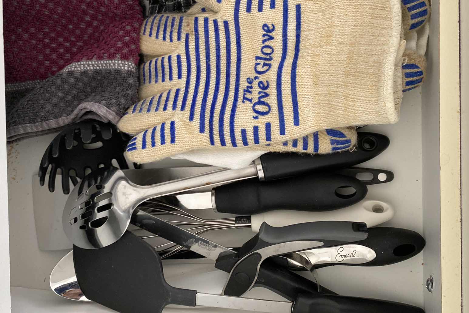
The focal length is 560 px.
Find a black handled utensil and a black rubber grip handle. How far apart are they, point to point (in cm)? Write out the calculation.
Black handled utensil: at (155, 293), depth ≈ 54.6 cm
Black rubber grip handle: at (290, 194), depth ≈ 54.0 cm
Offset in the image plane ≈ 16.4 cm
Depth offset = 54.6 - 54.0 = 0.6 cm
Distance = √(offset in the image plane² + depth offset²) = √(16.4² + 0.6²) = 16.4 cm
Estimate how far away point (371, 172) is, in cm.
55.9
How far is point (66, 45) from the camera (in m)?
0.588
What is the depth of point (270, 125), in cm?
51.2
